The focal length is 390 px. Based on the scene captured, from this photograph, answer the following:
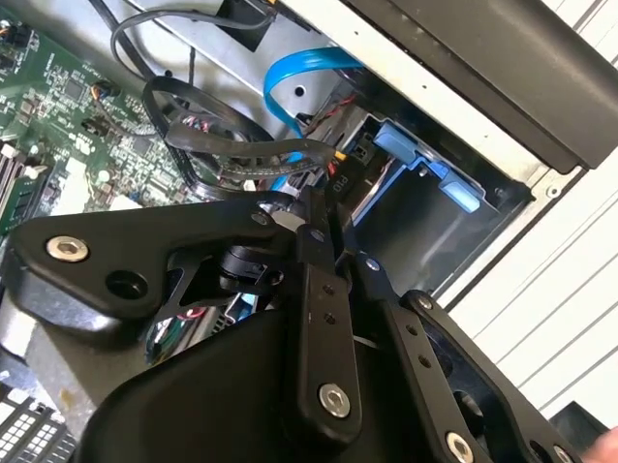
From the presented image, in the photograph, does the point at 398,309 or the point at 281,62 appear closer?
the point at 398,309

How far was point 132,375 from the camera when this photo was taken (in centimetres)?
6.8

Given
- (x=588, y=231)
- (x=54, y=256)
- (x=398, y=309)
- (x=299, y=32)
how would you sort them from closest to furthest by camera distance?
(x=54, y=256) < (x=398, y=309) < (x=299, y=32) < (x=588, y=231)

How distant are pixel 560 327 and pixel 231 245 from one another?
36.3cm

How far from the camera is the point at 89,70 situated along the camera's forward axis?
0.268m

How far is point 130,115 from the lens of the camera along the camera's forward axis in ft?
0.910

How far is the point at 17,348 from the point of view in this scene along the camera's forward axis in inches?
2.76

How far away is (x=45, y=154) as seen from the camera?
0.291m

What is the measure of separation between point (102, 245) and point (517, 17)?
0.134m

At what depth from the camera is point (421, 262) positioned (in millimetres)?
198

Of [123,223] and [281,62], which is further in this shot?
[281,62]

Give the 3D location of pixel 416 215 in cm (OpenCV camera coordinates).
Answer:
(6.4, -1.0, 23.1)

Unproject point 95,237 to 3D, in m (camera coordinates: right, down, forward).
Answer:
(-0.043, 0.001, 0.077)

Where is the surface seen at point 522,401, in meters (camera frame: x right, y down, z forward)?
(0.052, 0.041, 0.092)

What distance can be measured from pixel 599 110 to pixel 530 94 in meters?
0.024

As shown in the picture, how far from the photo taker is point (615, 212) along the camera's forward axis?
30.8 cm

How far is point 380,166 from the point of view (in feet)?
0.526

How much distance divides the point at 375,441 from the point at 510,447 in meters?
0.034

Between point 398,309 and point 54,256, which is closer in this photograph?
point 54,256

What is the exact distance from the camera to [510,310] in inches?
13.68

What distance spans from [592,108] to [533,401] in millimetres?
362

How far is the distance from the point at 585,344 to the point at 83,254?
427mm

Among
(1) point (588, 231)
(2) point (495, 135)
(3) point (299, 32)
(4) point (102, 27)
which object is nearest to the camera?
(2) point (495, 135)
